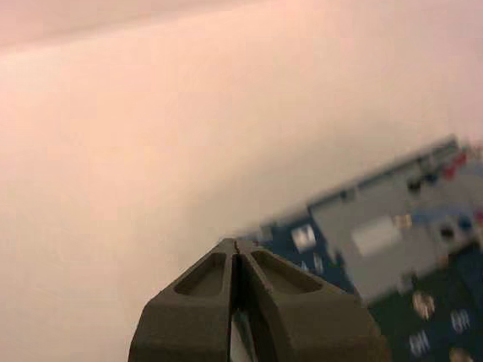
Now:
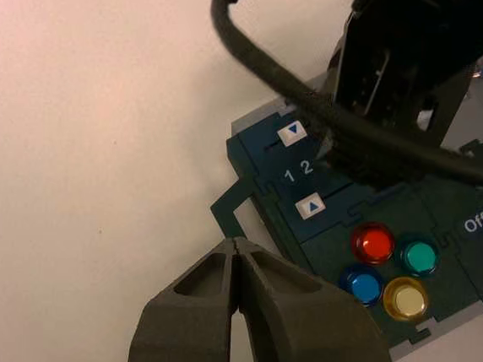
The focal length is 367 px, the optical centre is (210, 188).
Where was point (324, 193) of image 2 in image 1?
hidden
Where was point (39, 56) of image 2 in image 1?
[61, 168]
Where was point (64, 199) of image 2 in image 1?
[60, 294]
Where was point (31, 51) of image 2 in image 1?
[55, 164]
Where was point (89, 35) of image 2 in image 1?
[106, 157]
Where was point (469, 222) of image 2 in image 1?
[412, 337]
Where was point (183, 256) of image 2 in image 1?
hidden
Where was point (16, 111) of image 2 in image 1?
[32, 212]
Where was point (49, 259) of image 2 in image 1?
[35, 352]
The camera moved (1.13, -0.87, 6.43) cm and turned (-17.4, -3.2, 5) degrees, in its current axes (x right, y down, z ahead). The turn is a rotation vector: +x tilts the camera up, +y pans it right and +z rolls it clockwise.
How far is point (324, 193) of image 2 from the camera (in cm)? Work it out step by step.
Same point in image 1: hidden, so can't triangulate
Estimated depth ~ 28.6 cm
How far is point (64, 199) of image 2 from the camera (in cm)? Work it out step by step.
Same point in image 1: (60, 294)
Lens distortion: small
With the camera's turn undone = (60, 294) rotated by (17.4, 3.2, -5) degrees = (94, 190)
Shift in x = 94 - 64 = 30 px
Pixels from centre = 94 - 210 = -116 px
Depth = (focal length * move right - pixels from centre * move ahead) / shift = (367 * 1.13 - (-116) * 6.43) / 30 = (414.71 - (-745.88)) / 30 = 1160.59 / 30 = 38.7 cm
